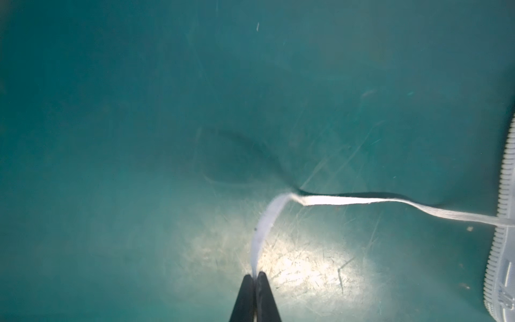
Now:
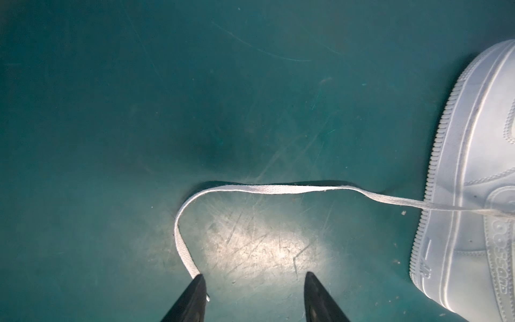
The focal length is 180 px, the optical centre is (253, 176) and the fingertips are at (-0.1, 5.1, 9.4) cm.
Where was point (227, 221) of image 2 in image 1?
[272, 227]
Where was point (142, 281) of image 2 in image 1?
[198, 276]
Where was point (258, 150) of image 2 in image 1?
[302, 161]
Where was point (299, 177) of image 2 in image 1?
[342, 188]
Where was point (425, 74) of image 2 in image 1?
[486, 78]
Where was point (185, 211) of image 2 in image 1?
[235, 215]
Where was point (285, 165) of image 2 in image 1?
[328, 175]
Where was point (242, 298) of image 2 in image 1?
[286, 305]
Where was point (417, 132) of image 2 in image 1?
[480, 138]
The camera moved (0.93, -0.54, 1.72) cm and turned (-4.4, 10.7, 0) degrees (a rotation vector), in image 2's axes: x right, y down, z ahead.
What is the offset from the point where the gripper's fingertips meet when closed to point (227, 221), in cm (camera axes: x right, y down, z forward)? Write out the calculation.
In image 1: (272, 227)
Lens distortion: small
Without the rotation = (272, 227) rotated by (4.4, -10.7, 0) degrees = (238, 212)
Shift in x = 238 - 227 = 11 px
Pixels from centre = 238 - 253 = -15 px
Depth = (focal length · move right - pixels from centre · move ahead) / shift = (180 · 0.93 - (-15) · 1.72) / 11 = (167.4 - (-25.8)) / 11 = 193.2 / 11 = 17.6 cm
Right of the camera ≈ -2.5 cm
Down from the camera ≈ 4.1 cm
Offset = (right, down, depth) - fingertips = (-2.5, 4.1, 17.6) - (-0.1, 5.1, 9.4) = (-2.4, -1.0, 8.2) cm
Between the fingers? no
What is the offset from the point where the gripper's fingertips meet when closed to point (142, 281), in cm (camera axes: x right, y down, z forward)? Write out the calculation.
In image 1: (198, 276)
Lens distortion: small
Without the rotation = (198, 276) rotated by (4.4, -10.7, 0) degrees = (162, 265)
Shift in x = 162 - 142 = 20 px
Pixels from centre = 162 - 253 = -91 px
Depth = (focal length · move right - pixels from centre · move ahead) / shift = (180 · 0.93 - (-91) · 1.72) / 20 = (167.4 - (-156.52)) / 20 = 323.92 / 20 = 16.2 cm
Right of the camera ≈ -10.0 cm
Down from the camera ≈ 8.7 cm
Offset = (right, down, depth) - fingertips = (-10.0, 8.7, 16.2) - (-0.1, 5.1, 9.4) = (-9.9, 3.6, 6.8) cm
Between the fingers? no
